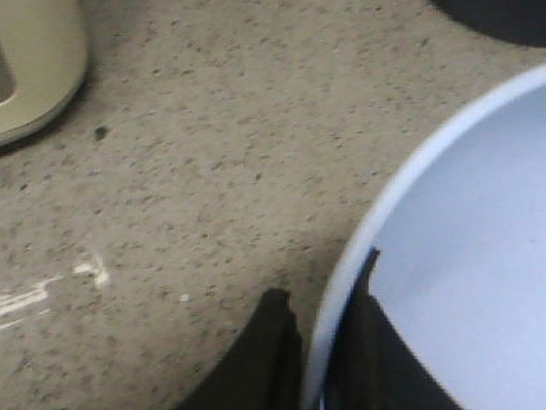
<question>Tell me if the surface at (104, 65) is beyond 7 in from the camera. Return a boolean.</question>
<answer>True</answer>
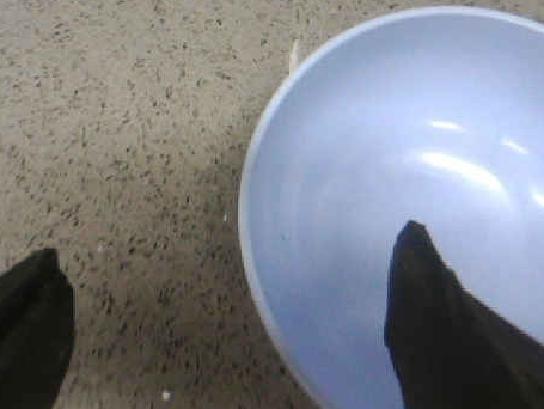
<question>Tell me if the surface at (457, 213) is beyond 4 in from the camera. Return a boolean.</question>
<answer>True</answer>
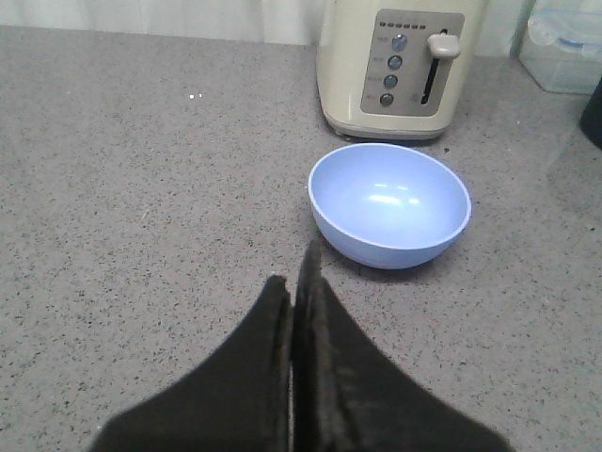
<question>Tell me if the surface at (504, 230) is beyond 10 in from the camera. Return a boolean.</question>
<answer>True</answer>
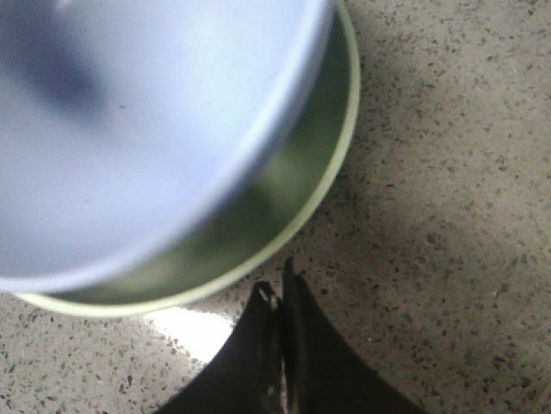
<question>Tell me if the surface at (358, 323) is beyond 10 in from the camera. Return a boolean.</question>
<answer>False</answer>
